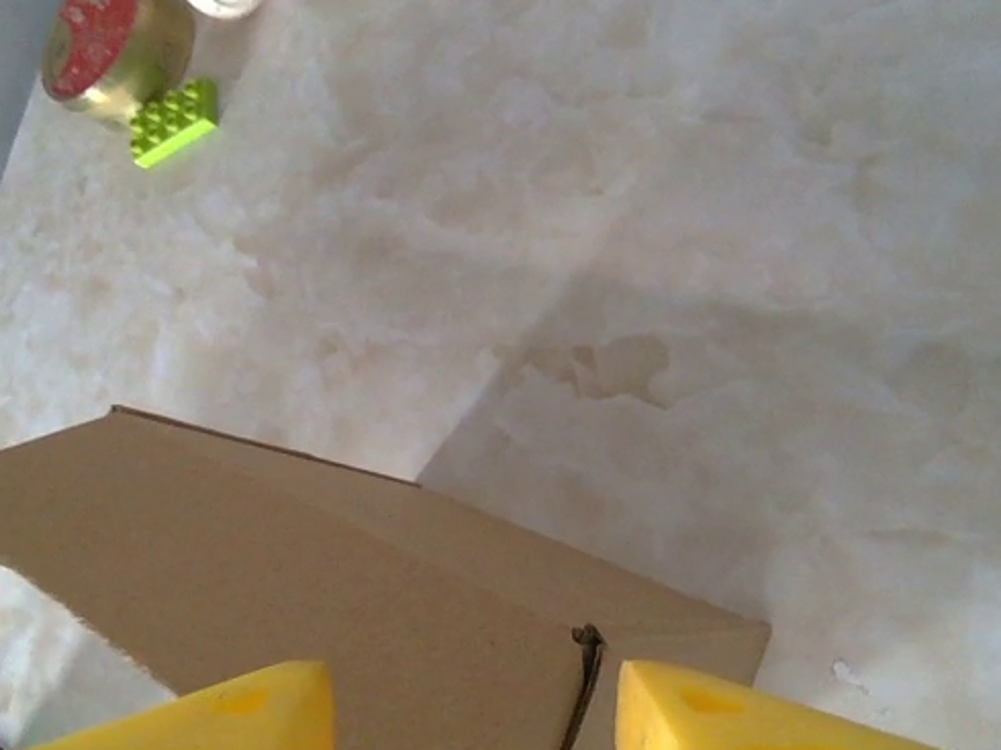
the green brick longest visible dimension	61 mm.
